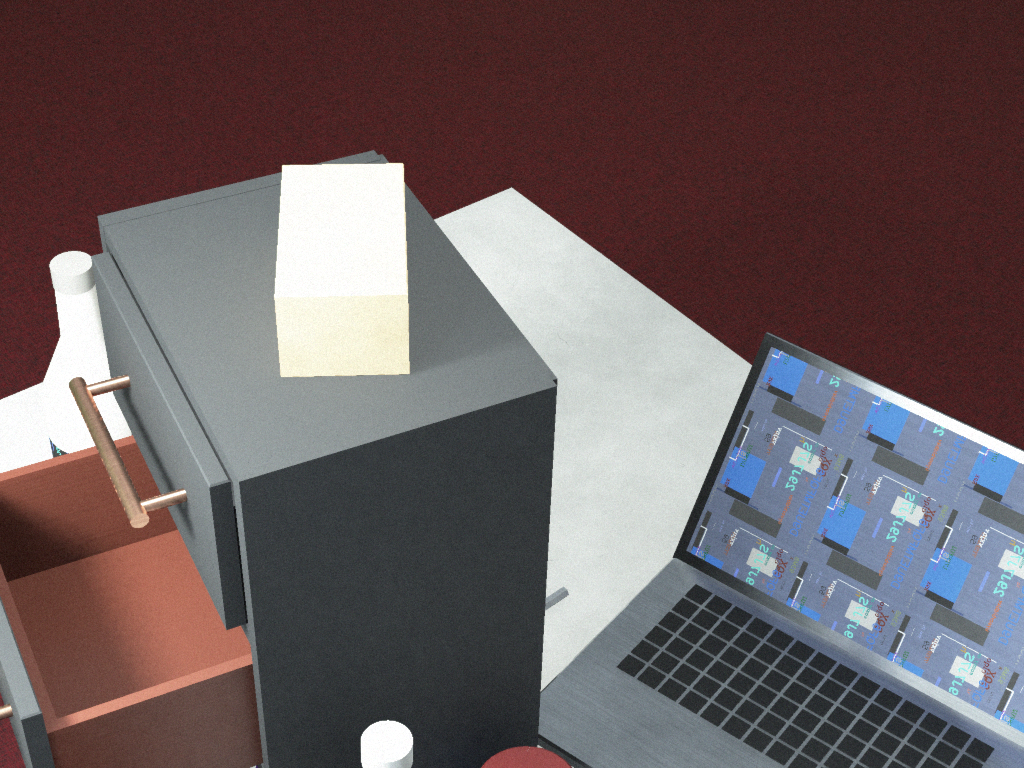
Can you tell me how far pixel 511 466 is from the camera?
1005mm

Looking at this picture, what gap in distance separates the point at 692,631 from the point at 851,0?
8.413 ft

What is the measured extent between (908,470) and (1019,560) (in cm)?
10.6

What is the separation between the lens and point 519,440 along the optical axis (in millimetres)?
995

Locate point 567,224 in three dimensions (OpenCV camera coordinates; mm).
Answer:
(96, -275, 3008)

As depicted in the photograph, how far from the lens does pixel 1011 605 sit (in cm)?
129.2

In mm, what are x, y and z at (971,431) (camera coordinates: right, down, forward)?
(344, 36, 1306)

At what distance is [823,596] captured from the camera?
1365 mm

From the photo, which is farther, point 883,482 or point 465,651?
point 883,482

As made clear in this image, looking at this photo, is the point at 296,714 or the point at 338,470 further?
the point at 296,714

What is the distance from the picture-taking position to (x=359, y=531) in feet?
3.217

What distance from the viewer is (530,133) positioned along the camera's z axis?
3.229 meters

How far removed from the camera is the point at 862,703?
131.6 cm

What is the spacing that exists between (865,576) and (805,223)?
175.0cm

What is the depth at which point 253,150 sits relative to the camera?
316.2 centimetres

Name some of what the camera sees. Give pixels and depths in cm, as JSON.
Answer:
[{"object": "box", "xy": [342, 271], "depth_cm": 96.3}]

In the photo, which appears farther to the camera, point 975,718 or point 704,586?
point 704,586

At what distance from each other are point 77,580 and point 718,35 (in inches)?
101.18
